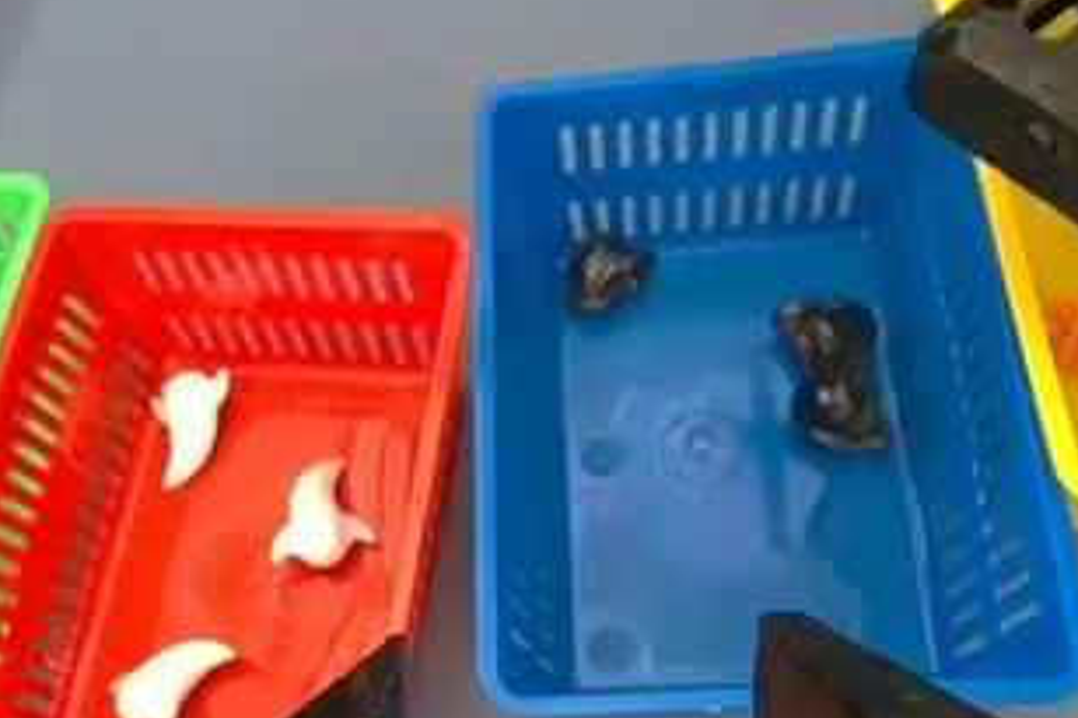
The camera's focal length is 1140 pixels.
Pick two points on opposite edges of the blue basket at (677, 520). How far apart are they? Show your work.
Real size: about 11.1 cm
Edges: (476, 389), (1018, 370)
Size in the image = sqrt((1018 - 476)^2 + (389 - 370)^2) = 542 px
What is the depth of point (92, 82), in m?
0.379
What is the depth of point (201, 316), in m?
0.307
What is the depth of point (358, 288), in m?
0.286
